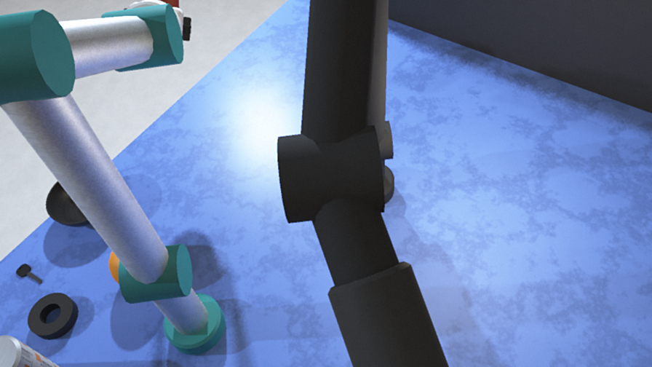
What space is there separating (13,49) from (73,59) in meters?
0.064

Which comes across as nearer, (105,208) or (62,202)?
(105,208)

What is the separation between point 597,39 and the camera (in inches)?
36.59

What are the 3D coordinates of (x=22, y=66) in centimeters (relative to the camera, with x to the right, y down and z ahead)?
(-21.0, -8.1, 37.8)

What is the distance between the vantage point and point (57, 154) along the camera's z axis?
455 mm

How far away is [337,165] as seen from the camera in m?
0.335

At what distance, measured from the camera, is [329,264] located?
1.146ft

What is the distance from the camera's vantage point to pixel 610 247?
0.826 m

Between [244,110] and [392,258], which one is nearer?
[392,258]

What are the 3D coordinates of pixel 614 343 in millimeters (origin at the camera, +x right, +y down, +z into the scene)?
(393, 218, 744)

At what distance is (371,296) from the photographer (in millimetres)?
325

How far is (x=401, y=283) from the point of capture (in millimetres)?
330

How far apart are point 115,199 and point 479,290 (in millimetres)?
533

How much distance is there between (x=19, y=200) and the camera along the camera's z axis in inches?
74.93

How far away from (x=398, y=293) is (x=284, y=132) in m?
0.719

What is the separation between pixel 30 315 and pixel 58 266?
3.72 inches

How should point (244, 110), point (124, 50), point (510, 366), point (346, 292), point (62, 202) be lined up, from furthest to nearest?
point (244, 110) → point (62, 202) → point (510, 366) → point (124, 50) → point (346, 292)
